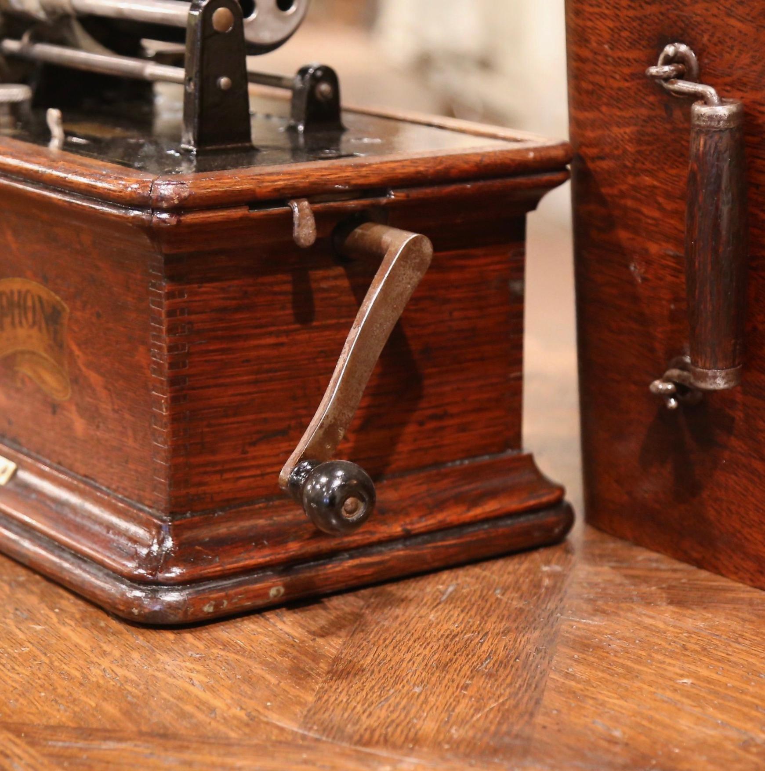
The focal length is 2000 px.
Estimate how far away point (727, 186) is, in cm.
75.3
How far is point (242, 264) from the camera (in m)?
0.760
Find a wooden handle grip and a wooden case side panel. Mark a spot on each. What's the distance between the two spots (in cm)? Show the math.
Wooden handle grip: pixel (716, 245), depth ≈ 75.9 cm
Wooden case side panel: pixel (306, 328), depth ≈ 78.2 cm
Offset across the image ≈ 15.9 cm
Depth offset = 78.2 − 75.9 = 2.3 cm
Total distance = √(offset across the image² + depth offset²) = √(15.9² + 2.3²) = 16.1 cm
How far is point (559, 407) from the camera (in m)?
1.042
